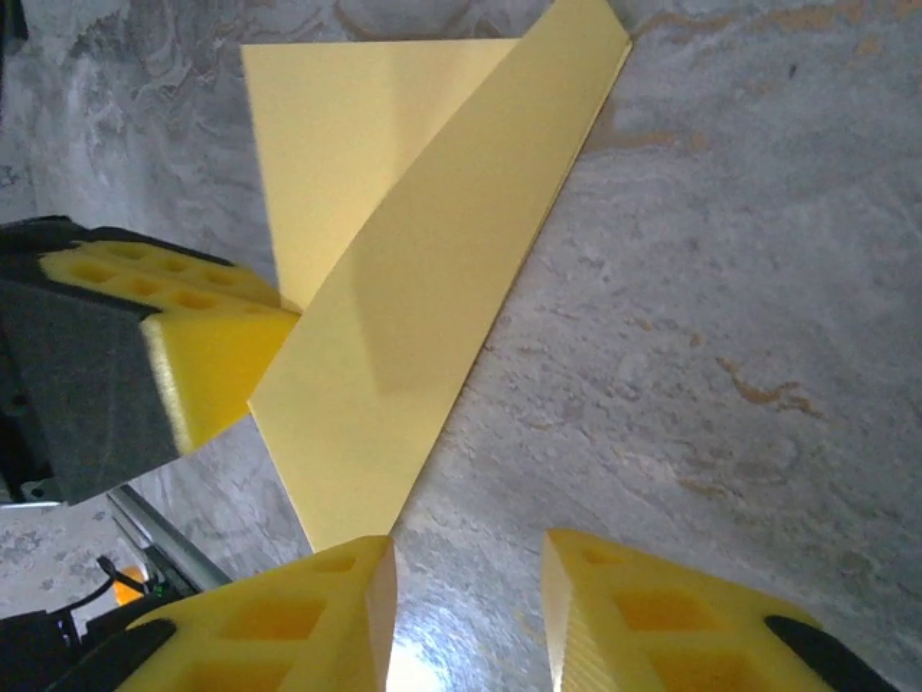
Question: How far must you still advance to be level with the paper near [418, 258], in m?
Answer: 0.048 m

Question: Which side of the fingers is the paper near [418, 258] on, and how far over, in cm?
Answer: left: 1.0 cm

